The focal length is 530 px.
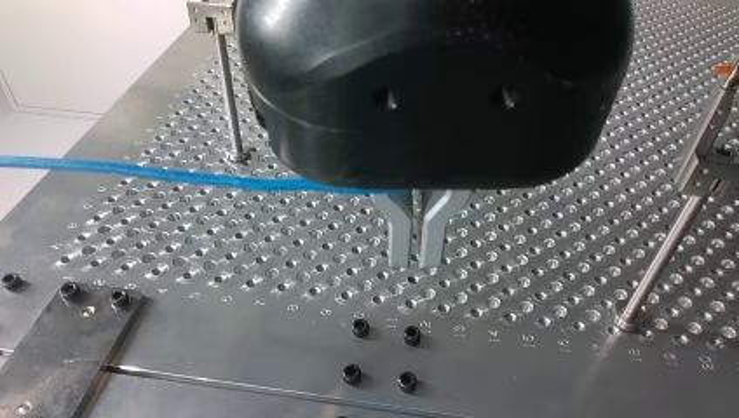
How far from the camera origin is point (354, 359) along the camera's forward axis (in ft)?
0.964

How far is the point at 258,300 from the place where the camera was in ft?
1.056

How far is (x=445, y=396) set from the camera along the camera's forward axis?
0.280 m

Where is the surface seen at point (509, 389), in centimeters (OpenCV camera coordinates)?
(7.3, 9.0, 28.5)

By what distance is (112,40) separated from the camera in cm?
152.6

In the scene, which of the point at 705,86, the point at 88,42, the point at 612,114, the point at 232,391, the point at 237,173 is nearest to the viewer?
the point at 232,391

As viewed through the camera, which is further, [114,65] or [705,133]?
[114,65]

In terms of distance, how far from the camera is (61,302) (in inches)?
12.14

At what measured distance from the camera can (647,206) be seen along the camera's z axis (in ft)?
1.325

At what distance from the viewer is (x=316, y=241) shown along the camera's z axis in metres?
0.361

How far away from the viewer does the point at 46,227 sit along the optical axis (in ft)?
1.182

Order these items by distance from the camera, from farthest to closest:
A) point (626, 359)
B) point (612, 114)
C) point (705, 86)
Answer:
point (705, 86) → point (612, 114) → point (626, 359)

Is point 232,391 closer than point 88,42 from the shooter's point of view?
Yes

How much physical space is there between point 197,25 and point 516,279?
268 millimetres

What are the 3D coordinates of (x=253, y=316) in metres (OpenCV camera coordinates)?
(-0.071, 0.056, 0.313)

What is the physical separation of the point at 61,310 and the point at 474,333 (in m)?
0.238

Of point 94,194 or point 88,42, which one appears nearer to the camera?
point 94,194

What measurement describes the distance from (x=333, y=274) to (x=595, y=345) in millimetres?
162

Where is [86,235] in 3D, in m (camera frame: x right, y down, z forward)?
(-0.192, 0.010, 0.356)

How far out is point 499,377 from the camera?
0.290 metres

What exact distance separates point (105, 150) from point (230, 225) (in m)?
0.140

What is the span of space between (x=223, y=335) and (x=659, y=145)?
39.7 cm

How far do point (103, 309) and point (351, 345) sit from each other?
5.65 inches
